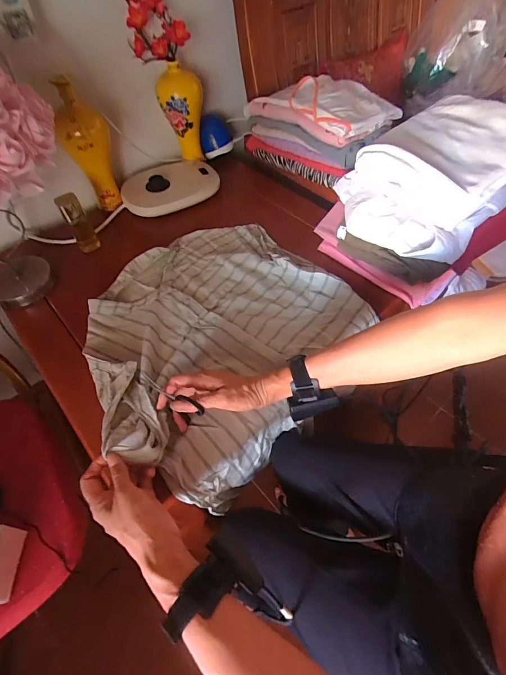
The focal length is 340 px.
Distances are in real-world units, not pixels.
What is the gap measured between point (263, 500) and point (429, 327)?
75.7 centimetres

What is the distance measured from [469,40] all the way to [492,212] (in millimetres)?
689

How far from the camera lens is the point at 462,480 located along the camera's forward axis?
391mm

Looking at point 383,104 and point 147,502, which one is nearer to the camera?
point 147,502

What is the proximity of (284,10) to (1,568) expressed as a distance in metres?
1.085

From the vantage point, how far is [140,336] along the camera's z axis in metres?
0.571

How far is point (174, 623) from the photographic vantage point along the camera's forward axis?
1.002 feet

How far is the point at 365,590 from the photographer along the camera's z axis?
406mm

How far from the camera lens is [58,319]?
0.611 meters

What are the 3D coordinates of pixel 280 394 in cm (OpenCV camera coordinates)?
(3.7, 7.6, 45.5)

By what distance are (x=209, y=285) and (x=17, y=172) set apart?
319 mm

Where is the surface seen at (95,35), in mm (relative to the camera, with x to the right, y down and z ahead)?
(-290, -557, 628)

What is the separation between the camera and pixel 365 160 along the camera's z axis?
0.529 meters

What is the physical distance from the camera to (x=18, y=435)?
25.25 inches

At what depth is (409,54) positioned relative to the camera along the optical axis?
963mm

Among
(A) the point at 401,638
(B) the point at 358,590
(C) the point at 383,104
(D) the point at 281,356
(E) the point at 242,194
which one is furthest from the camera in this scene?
(E) the point at 242,194

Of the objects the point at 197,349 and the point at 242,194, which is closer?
the point at 197,349

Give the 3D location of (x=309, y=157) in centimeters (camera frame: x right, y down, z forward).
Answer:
(11.5, -36.5, 69.1)

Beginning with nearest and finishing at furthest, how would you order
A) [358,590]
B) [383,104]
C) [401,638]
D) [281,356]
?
[401,638] < [358,590] < [281,356] < [383,104]

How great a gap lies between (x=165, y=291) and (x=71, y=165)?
0.360 metres

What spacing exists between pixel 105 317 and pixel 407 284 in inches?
20.48

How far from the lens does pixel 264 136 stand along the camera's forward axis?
74.4 cm

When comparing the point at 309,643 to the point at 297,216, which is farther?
the point at 297,216
